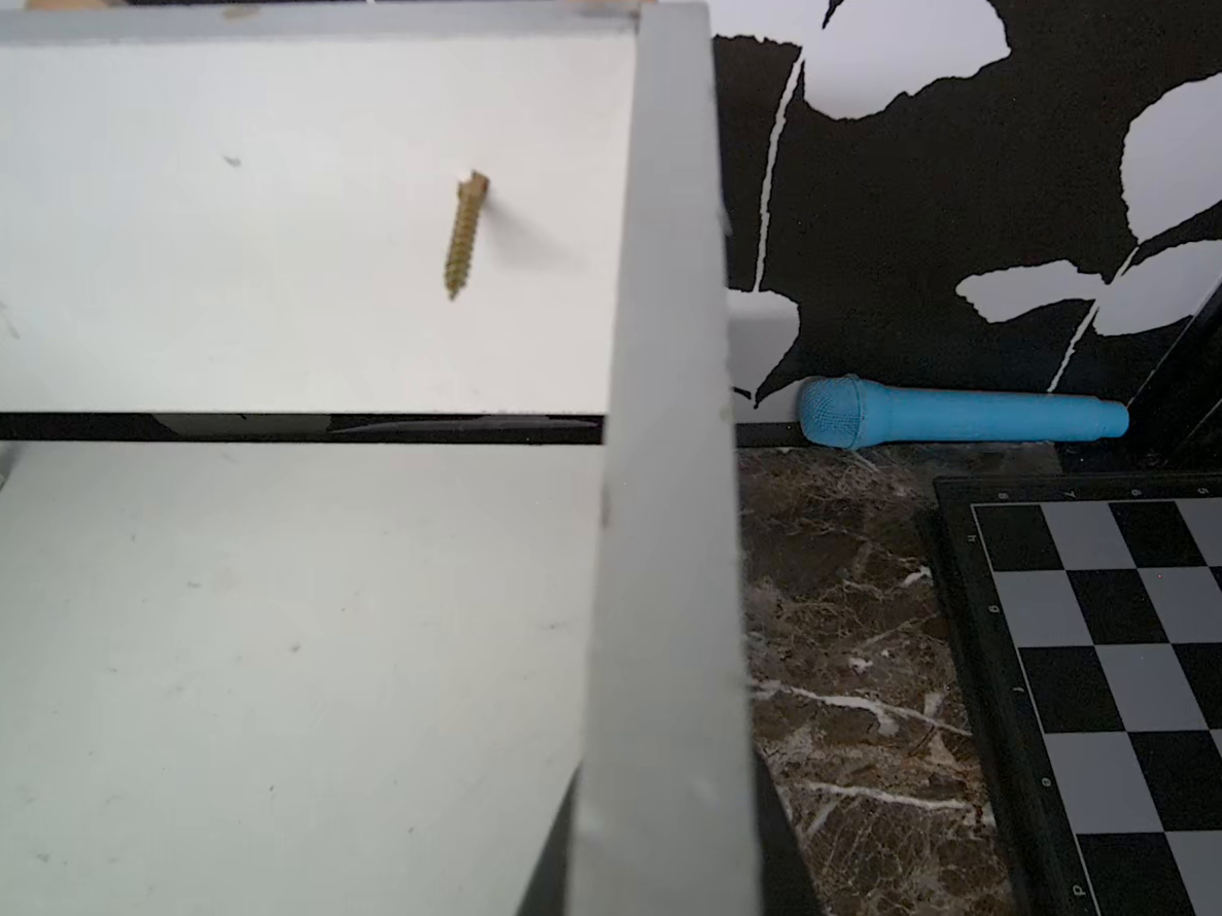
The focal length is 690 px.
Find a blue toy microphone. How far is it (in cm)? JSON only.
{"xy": [851, 412], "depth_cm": 46.5}
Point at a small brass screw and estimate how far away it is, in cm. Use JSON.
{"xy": [475, 185], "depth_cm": 11.7}
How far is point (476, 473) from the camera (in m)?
0.197
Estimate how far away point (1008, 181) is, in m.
0.373
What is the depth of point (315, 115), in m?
0.112
